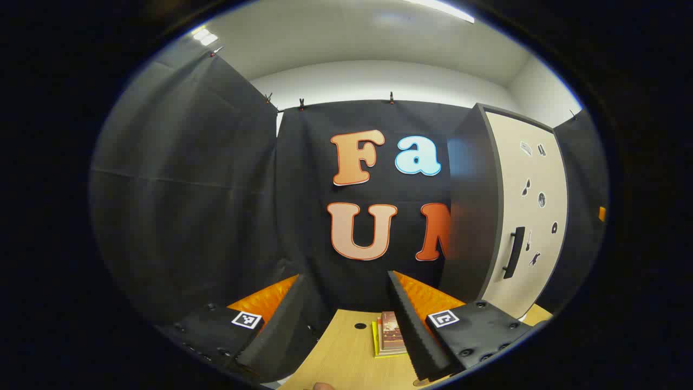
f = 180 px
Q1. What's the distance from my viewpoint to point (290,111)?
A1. 37.2 in

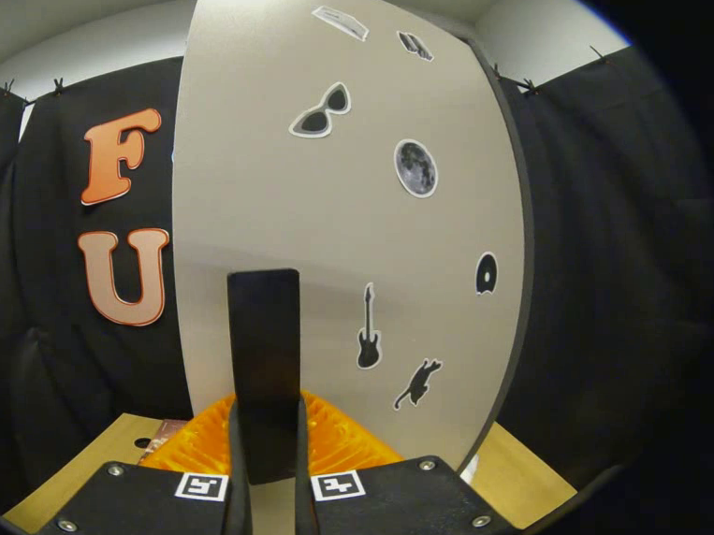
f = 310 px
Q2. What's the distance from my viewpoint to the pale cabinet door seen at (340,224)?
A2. 6.2 in

